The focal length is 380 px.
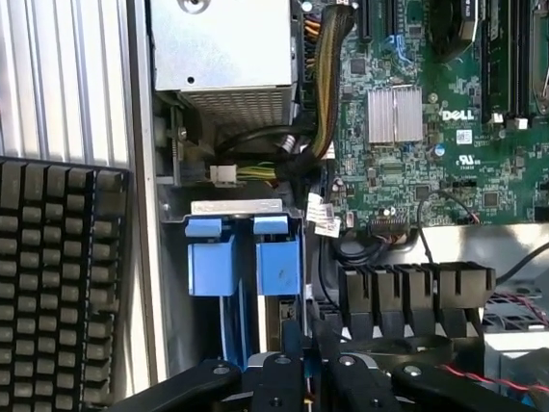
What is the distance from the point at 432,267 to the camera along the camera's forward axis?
0.869 feet

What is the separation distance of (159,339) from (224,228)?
0.061 m

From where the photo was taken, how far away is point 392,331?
0.246 m

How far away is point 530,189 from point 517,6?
14.8cm

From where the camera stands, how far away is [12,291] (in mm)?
319

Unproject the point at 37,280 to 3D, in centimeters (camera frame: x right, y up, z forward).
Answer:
(-20.2, -6.3, 31.9)

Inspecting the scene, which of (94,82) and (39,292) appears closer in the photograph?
(39,292)

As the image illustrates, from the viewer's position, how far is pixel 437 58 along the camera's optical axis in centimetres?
29.7

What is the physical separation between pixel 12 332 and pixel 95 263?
9.7 cm

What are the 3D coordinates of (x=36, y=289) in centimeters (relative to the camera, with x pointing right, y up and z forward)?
(-20.4, -7.2, 32.2)

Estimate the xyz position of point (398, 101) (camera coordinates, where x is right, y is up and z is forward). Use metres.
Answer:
(0.101, 0.085, 0.309)

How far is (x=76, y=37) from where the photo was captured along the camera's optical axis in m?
0.345

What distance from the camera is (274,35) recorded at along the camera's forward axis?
0.564 ft

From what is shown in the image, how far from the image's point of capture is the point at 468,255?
33.2 centimetres

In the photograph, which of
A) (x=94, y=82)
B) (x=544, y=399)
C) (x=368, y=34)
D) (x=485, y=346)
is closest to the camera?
(x=544, y=399)

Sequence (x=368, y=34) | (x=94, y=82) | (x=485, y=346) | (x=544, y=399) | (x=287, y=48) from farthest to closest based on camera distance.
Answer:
(x=94, y=82) > (x=368, y=34) > (x=485, y=346) > (x=544, y=399) > (x=287, y=48)

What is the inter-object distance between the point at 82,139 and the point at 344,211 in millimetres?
246

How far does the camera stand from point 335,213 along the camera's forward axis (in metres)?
0.323

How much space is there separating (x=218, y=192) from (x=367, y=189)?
0.138 meters

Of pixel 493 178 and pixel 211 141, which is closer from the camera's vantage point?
pixel 211 141

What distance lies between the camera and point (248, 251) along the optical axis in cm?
22.5

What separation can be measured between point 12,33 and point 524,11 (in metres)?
0.440

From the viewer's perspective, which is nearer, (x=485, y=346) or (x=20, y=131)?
(x=485, y=346)
